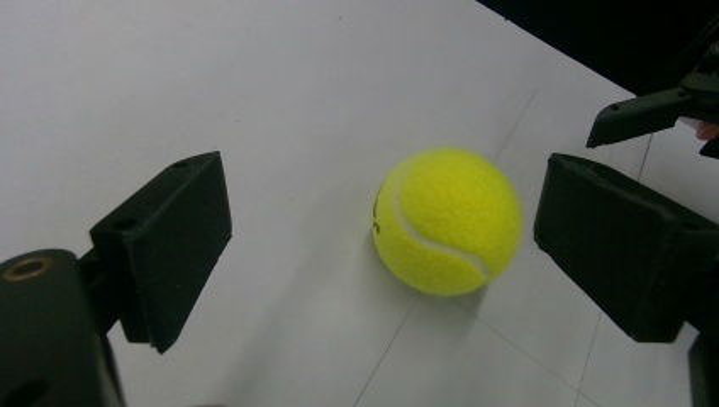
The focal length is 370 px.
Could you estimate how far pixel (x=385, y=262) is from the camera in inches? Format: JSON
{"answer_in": 6.5}
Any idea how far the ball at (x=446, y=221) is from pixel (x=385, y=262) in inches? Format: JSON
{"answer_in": 1.5}
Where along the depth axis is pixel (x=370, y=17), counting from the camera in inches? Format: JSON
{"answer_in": 11.0}
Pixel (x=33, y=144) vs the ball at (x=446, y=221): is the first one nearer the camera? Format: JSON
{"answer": false}
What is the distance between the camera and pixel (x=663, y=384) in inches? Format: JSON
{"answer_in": 7.7}
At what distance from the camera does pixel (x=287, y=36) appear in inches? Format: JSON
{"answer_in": 9.9}
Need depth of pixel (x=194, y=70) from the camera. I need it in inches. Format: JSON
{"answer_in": 8.7}
